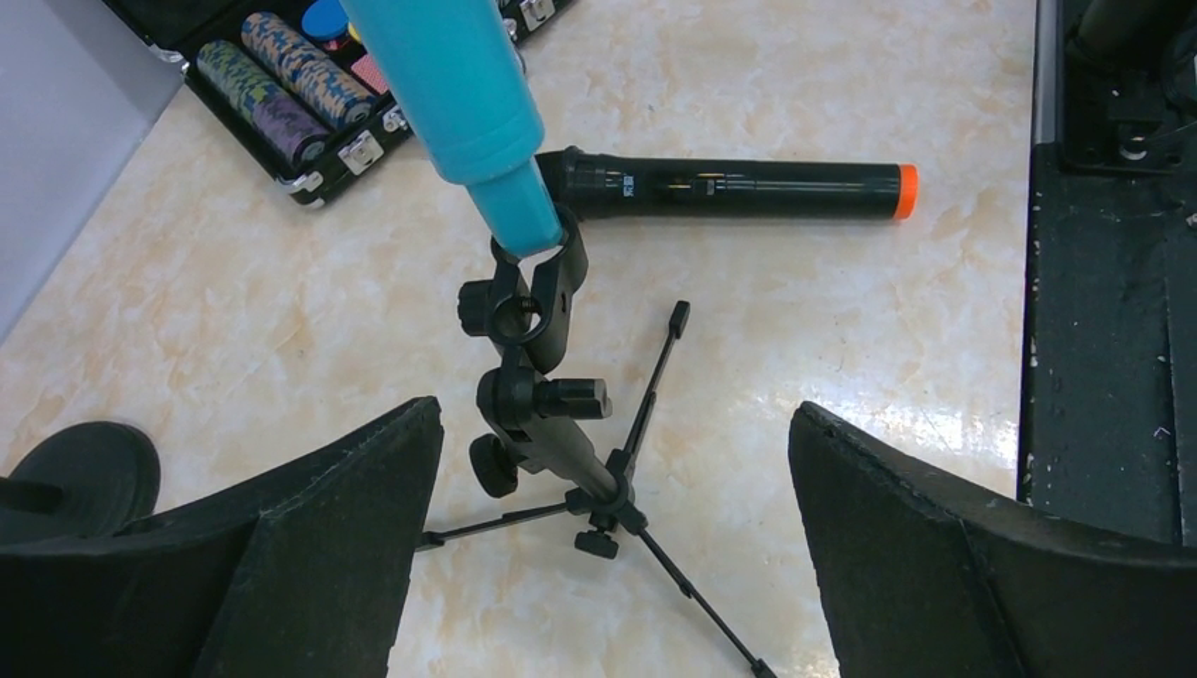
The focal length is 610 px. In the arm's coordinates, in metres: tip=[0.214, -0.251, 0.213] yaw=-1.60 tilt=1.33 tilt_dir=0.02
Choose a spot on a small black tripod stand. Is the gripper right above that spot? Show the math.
Small black tripod stand: at (534, 406)
Going straight down, the gripper lands at: (689, 537)
Error right in the image ≈ -0.023 m
Error up in the image ≈ 0.008 m
Image right, in the arm's axes = (cos(yaw), sin(yaw)) = (cos(-1.60), sin(-1.60)) = (-0.029, -1.000)
Image up, in the arm's axes = (-sin(yaw), cos(yaw)) = (1.000, -0.029)
Move = error right × image right + error up × image up = -0.023 × (-0.029, -1.000) + 0.008 × (1.000, -0.029) = (0.009, 0.023) m
Goal = tip + move = (0.214, -0.251) + (0.009, 0.023) = (0.223, -0.228) m
Distance to move = √(0.009² + 0.023²) = 0.025 m
Lined up (within 0.02 m)? 0.025 ≥ 0.02, so no
